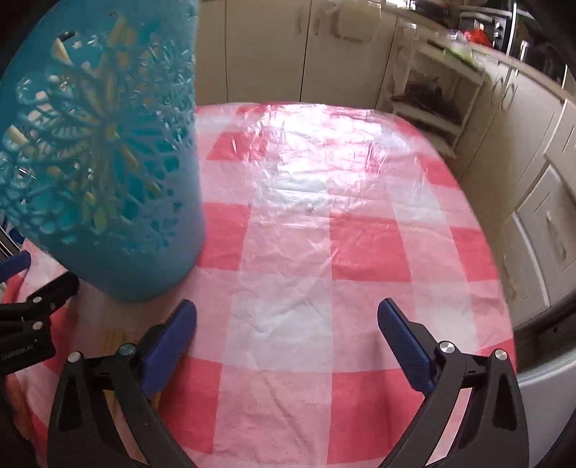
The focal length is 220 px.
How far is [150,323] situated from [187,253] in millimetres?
47

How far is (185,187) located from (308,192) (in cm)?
9.8

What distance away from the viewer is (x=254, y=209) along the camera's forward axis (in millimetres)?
153

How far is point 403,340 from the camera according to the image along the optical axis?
7.7 centimetres

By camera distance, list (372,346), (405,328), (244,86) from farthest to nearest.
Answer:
(244,86), (372,346), (405,328)

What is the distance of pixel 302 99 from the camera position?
890mm

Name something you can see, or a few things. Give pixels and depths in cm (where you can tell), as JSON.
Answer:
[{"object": "basket", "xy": [104, 151]}, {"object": "chopsticks", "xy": [113, 338], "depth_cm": 9.1}]

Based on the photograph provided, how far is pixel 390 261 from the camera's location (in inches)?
5.28

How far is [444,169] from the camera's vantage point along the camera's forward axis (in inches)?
7.98

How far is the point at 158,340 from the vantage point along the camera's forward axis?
0.068 meters

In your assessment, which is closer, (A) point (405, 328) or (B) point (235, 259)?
(A) point (405, 328)

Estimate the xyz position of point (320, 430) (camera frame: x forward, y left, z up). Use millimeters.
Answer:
(77, -16, -90)

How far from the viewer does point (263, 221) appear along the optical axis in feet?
0.484

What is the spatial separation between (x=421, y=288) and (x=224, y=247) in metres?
0.130

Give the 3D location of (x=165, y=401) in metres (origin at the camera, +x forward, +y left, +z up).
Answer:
(0.078, 0.063, -0.082)

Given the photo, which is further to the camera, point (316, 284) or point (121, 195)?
point (316, 284)

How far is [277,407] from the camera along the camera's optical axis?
0.084 metres

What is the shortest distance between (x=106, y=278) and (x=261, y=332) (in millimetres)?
83
